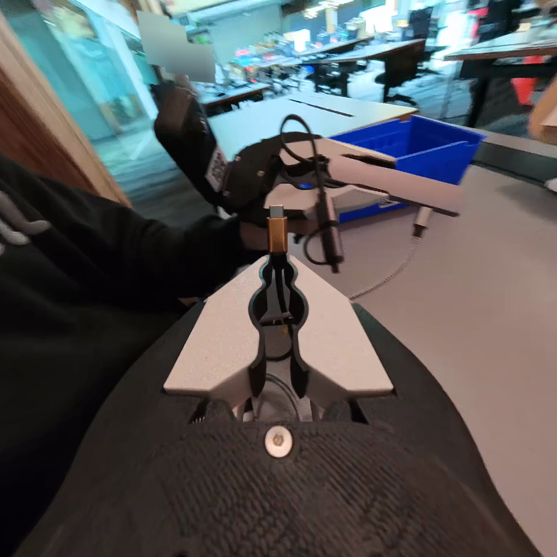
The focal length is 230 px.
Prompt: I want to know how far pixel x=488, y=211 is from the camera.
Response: 40 centimeters

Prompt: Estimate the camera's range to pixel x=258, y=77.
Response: 474 centimeters

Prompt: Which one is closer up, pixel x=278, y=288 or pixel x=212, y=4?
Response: pixel x=278, y=288

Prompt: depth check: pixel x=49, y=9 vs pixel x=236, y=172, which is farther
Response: pixel x=49, y=9

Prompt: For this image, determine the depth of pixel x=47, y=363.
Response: 22 centimeters

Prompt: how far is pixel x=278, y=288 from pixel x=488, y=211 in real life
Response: 46 centimeters

